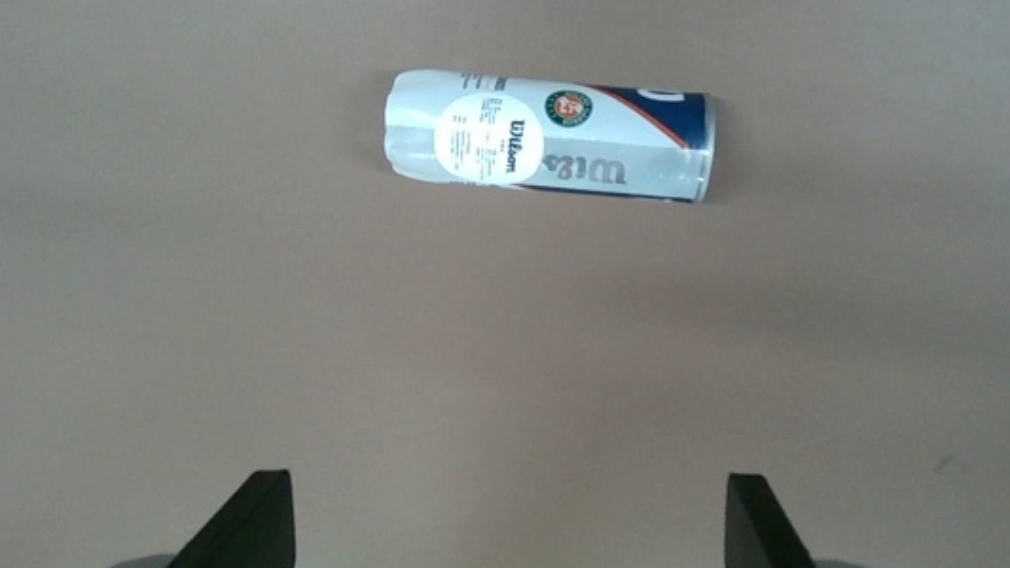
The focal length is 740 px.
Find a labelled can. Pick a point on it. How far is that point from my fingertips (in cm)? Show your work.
Where the fingertips would meet: at (509, 516), depth ≈ 16.4 cm
Labelled can: at (459, 127), depth ≈ 46.8 cm
Forward = object depth − fingertip depth = 46.8 − 16.4 = 30.4 cm
Right of the fingertips ≈ -5.1 cm
Down from the fingertips ≈ -13.3 cm
Total distance = √(forward² + right² + down²) = √(30.4² + (-5.1)² + (-13.3)²) = 33.6 cm
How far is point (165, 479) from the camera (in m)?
0.622
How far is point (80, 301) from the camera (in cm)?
58.2
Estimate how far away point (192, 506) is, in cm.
62.7
